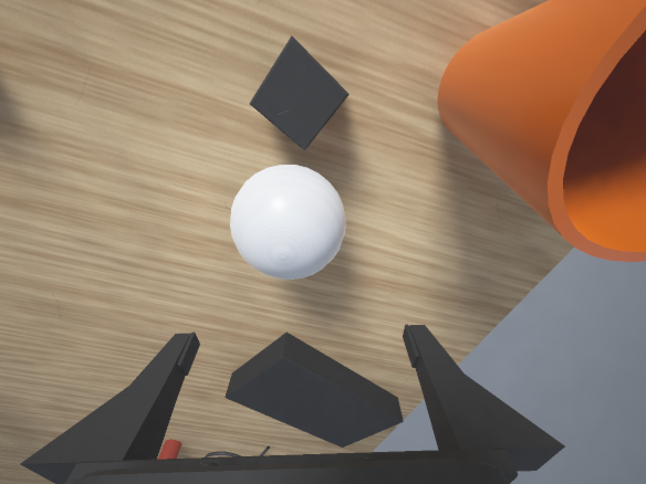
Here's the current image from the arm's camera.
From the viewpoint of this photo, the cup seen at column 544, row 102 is 6 cm away.
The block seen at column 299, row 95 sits 11 cm from the camera.
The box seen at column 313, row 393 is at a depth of 23 cm.
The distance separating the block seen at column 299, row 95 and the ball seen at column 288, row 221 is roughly 5 cm.
